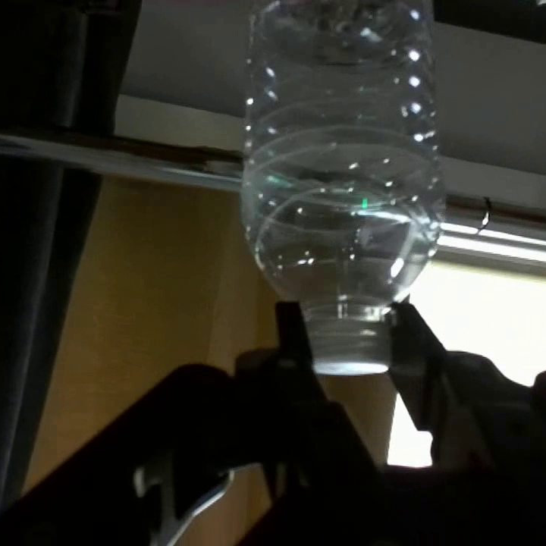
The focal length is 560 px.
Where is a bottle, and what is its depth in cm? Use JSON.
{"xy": [341, 175], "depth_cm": 15.0}
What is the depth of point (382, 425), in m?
0.945
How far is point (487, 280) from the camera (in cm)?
112.8
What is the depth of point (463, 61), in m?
1.138
